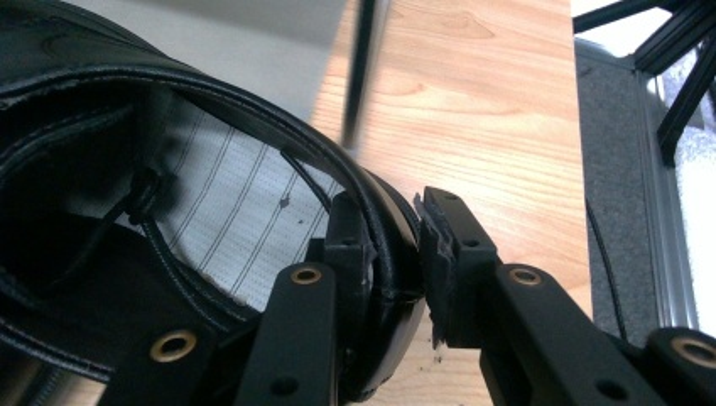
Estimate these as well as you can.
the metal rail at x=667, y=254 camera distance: 100 cm
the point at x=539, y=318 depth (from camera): 6 cm
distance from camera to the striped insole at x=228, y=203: 18 cm
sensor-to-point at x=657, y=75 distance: 124 cm
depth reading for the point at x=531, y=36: 26 cm
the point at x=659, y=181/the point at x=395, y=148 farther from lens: the point at x=659, y=181
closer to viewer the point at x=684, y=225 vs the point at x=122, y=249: the point at x=122, y=249
